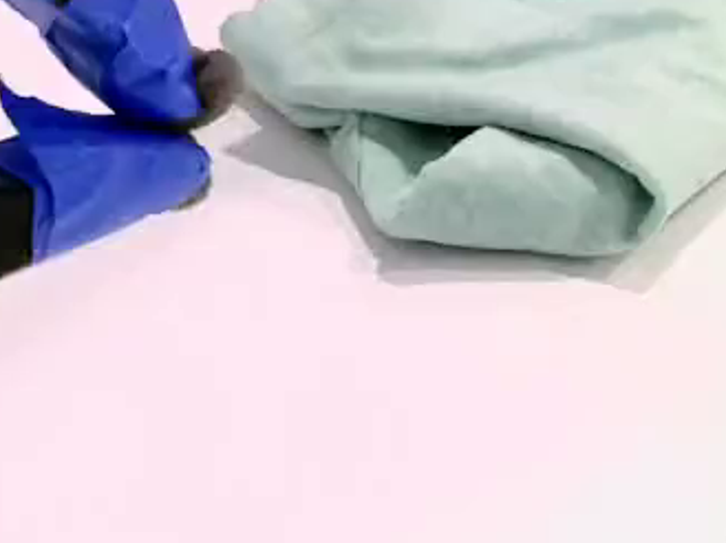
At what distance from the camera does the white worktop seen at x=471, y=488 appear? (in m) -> It's roughly 0.168 m from the lens.
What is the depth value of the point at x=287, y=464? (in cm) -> It's about 17.6 cm away.
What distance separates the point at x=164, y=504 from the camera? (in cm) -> The depth is 17.0 cm.
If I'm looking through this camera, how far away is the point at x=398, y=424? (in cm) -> About 18.3 cm from the camera.
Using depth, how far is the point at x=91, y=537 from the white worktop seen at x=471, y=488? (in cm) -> roughly 6.4 cm
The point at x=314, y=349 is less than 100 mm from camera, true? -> No
